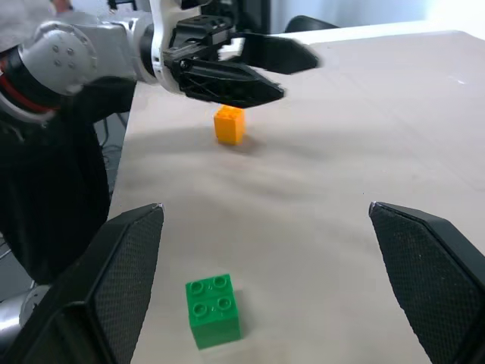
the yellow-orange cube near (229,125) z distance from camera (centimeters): 36.4
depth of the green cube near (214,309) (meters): 0.184
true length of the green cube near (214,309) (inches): 1.7
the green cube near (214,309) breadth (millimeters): 30
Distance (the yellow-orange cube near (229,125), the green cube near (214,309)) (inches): 9.2
